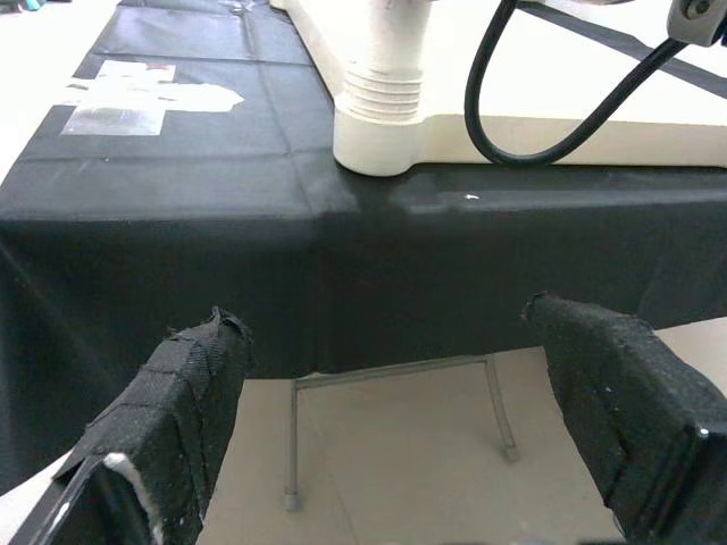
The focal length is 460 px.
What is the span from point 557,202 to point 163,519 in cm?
28.6

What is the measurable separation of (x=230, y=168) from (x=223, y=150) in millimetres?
23

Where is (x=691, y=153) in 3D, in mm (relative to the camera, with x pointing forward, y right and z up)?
(367, 257, 96)

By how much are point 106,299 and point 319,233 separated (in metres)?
0.114

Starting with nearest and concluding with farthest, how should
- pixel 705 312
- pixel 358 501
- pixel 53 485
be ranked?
pixel 53 485 < pixel 705 312 < pixel 358 501

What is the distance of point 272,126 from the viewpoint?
0.328 meters

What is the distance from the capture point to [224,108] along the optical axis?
0.344 metres

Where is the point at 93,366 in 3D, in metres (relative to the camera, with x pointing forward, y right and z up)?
(0.250, -0.149, -0.050)

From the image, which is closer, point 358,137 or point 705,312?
point 358,137

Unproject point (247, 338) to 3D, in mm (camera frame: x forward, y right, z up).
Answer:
(101, -26, -14)

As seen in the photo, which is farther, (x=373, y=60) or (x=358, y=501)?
(x=358, y=501)

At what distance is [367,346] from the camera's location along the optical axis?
0.291 m

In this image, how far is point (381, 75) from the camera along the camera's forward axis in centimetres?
24.9

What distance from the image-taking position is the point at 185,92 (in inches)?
14.11

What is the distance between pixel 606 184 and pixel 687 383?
0.985 feet

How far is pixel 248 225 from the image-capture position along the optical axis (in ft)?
0.789

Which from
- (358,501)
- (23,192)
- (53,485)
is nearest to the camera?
(53,485)

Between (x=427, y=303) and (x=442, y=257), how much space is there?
1.26 inches

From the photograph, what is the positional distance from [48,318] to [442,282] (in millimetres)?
212

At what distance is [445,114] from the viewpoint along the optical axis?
0.941ft

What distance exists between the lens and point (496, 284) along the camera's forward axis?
0.976 ft

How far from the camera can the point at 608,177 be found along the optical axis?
13.30 inches

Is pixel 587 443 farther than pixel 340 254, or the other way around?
pixel 340 254
